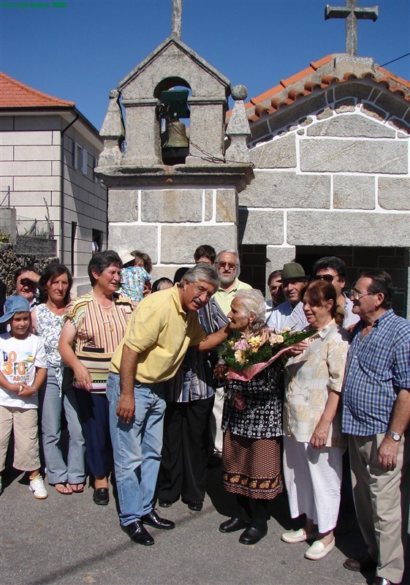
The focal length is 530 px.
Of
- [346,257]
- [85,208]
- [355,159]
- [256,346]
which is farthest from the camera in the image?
[85,208]

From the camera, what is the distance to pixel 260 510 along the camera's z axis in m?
3.42

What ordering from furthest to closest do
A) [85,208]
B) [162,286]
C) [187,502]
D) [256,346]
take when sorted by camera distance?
[85,208] > [162,286] > [187,502] > [256,346]

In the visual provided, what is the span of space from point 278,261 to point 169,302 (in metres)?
2.86

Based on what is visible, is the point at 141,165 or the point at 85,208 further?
the point at 85,208

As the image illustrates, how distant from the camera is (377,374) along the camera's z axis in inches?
115

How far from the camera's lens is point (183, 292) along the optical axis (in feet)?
11.2

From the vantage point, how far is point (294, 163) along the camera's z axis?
597 cm

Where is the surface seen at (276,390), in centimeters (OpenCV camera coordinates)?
(47, 64, 347)

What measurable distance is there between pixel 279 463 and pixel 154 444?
0.87m

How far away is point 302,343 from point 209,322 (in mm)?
838

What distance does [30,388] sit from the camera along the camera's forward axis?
4.07 meters

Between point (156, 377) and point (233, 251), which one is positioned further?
point (233, 251)

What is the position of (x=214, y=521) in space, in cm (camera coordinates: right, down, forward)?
(7, 159, 368)

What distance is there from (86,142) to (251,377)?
640 inches

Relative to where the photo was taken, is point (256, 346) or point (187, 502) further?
point (187, 502)

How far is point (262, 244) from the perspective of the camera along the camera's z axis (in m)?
6.14

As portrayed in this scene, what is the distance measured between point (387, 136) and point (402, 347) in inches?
152

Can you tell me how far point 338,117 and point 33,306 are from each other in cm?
392

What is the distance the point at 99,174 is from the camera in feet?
17.1

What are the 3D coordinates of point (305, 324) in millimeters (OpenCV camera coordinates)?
(778, 247, 4109)

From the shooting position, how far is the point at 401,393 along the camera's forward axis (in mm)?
2824

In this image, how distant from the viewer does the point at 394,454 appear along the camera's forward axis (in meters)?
2.82
